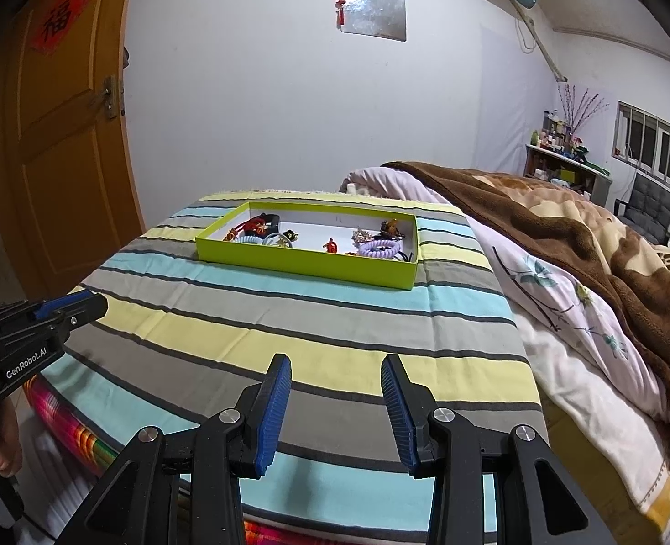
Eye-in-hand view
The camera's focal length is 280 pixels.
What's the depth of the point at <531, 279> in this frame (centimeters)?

Roughly 41.1 cm from the viewpoint.

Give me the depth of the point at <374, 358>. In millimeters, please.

218 mm.

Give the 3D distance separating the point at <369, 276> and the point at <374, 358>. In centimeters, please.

Around 10.5 cm.

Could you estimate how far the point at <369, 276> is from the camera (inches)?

11.8 in from the camera.

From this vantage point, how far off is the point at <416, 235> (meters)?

That's 0.339 m.

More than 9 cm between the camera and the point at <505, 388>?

Yes.

